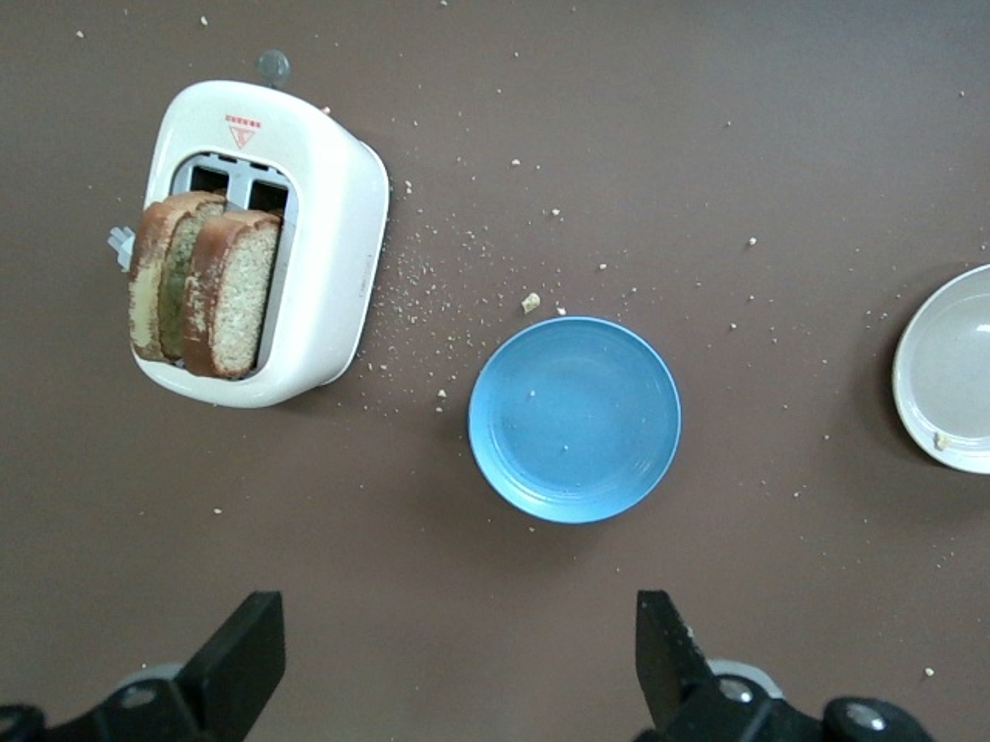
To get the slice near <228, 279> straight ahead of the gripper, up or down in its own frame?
up
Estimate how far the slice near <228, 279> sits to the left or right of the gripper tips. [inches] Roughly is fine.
left 6 in
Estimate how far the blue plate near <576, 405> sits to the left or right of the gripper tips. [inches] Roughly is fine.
right 3 in
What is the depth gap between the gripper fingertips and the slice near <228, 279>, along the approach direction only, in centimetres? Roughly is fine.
approx. 19 cm
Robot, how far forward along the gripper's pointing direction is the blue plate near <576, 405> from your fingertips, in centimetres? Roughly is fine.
approx. 41 cm
